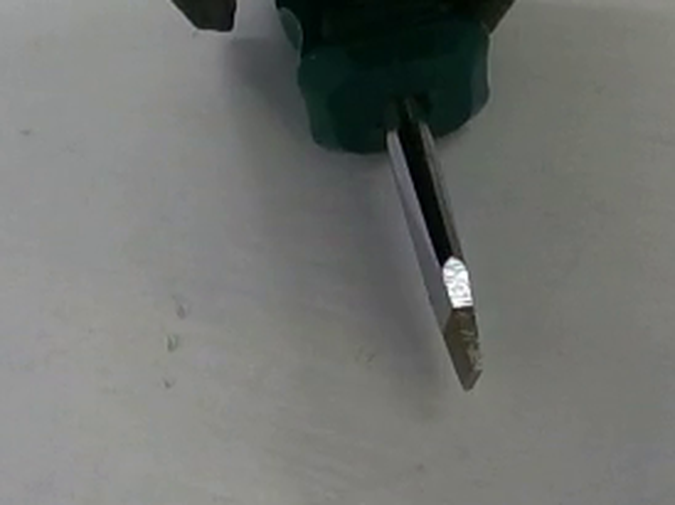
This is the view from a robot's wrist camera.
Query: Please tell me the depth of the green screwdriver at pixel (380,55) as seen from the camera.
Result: About 0.119 m.
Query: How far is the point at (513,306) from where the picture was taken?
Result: I'd estimate 0.118 m.
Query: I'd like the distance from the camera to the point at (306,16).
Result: 0.122 m from the camera.
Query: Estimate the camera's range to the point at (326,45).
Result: Estimated at 0.120 m.
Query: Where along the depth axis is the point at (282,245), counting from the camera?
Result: It's 0.129 m away.
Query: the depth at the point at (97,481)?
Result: 0.116 m.
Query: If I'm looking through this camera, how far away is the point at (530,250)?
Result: Close to 0.122 m.
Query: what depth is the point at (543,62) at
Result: 0.138 m.
